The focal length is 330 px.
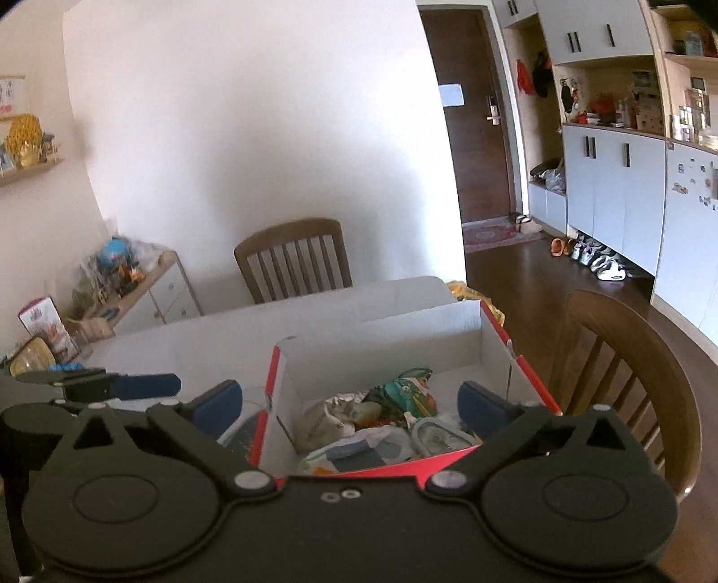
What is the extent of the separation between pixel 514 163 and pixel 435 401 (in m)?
2.980

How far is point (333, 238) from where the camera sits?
1.312 metres

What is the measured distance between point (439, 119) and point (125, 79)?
55.20 inches

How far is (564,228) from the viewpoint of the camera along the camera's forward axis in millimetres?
2260

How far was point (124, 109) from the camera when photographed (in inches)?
40.73

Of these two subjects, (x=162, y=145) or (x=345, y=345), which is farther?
(x=162, y=145)

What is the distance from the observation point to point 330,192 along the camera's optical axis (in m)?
1.319

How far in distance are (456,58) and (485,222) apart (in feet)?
5.231

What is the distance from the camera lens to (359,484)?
57mm

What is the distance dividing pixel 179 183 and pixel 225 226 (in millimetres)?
296

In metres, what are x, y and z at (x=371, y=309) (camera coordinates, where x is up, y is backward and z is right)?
(-0.007, -0.666, 0.038)

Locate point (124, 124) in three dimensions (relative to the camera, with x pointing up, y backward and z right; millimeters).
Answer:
(813, -1071, -1024)

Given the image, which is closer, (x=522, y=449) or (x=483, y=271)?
(x=522, y=449)

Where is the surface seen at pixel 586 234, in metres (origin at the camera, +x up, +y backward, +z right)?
(0.541, -2.040, 1.771)

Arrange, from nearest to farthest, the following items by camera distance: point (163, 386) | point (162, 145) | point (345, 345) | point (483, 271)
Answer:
point (163, 386) → point (345, 345) → point (162, 145) → point (483, 271)

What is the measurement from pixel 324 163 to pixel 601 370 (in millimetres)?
1519

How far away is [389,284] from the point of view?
74.2 centimetres

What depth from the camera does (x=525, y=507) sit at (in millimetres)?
44

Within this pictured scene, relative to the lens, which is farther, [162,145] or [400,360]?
[162,145]

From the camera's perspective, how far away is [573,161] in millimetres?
1856

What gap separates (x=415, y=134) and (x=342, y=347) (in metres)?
1.106

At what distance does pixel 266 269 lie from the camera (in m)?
1.396

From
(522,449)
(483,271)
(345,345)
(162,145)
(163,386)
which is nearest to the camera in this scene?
(522,449)
